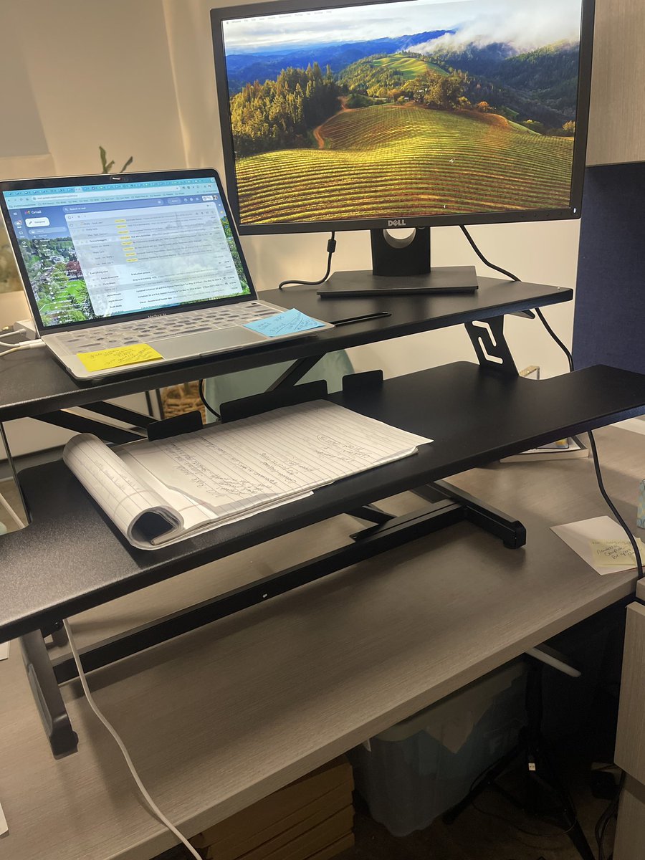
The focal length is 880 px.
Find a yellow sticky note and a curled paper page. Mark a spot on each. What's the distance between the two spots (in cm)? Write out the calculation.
Yellow sticky note: at (119, 357), depth ≈ 76.5 cm
Curled paper page: at (120, 491), depth ≈ 70.7 cm
Offset in the image plane ≈ 11.4 cm
Depth offset = 76.5 - 70.7 = 5.8 cm
Straight-line distance = √(offset in the image plane² + depth offset²) = √(11.4² + 5.8²) = 12.8 cm
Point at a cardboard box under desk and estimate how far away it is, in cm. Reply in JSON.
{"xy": [280, 811], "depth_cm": 108.5}
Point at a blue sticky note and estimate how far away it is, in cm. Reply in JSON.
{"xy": [284, 323], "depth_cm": 85.0}
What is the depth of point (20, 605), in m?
0.65
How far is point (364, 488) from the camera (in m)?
0.76
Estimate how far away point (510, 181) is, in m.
0.96
